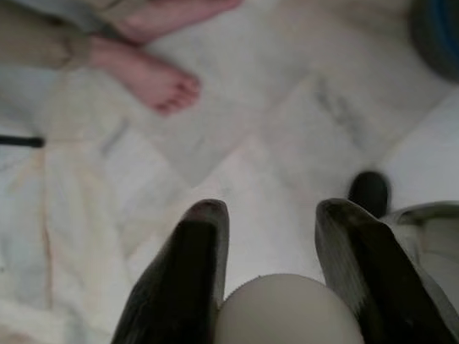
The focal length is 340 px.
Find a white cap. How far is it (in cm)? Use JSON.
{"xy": [287, 335], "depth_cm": 6.0}
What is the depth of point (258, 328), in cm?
6.2
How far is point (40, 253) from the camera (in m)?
0.815
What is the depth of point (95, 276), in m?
0.774
